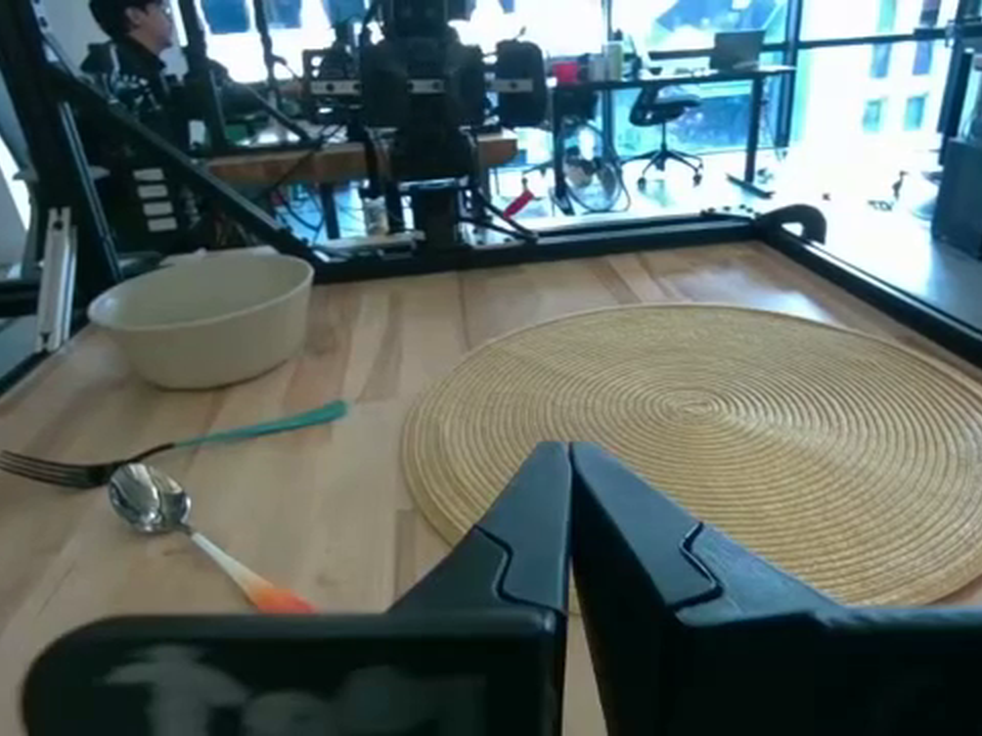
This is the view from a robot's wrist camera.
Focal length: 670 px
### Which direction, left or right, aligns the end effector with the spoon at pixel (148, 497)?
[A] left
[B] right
A

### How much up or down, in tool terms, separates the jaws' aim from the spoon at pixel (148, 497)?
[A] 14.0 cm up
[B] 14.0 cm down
B

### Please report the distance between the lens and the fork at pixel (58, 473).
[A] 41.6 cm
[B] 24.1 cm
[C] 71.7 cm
A

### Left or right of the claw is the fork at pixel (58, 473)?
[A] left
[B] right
A

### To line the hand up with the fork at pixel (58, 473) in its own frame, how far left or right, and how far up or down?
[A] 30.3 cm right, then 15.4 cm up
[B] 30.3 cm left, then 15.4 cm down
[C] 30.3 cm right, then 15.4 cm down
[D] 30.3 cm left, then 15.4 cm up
B

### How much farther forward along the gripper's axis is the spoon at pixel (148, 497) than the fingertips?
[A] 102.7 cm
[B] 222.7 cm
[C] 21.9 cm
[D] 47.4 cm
C

